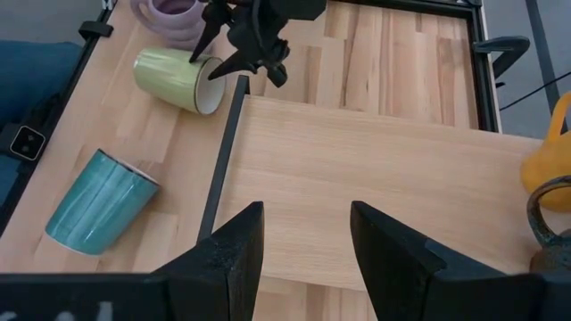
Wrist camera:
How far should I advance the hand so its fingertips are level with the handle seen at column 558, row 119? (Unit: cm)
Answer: Around 20.3 cm to go.
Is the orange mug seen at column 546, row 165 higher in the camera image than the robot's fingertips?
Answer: Yes.
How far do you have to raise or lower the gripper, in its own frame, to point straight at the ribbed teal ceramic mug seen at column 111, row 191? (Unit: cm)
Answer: It's 10.4 cm down in the gripper's frame.
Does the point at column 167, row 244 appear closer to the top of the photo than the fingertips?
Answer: No.
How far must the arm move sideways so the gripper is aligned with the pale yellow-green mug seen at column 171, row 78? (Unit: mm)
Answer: Estimate: 179 mm left.
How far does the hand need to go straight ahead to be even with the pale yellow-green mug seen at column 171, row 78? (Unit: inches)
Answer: About 13.8 in.
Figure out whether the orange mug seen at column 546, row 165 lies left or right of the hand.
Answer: Right!
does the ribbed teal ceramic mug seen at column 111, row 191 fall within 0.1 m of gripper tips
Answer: no
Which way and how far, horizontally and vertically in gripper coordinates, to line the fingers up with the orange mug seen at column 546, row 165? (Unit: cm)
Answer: Go 26.3 cm right and 5.3 cm down.
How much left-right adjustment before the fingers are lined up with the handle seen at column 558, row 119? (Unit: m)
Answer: Maybe 0.278 m right.
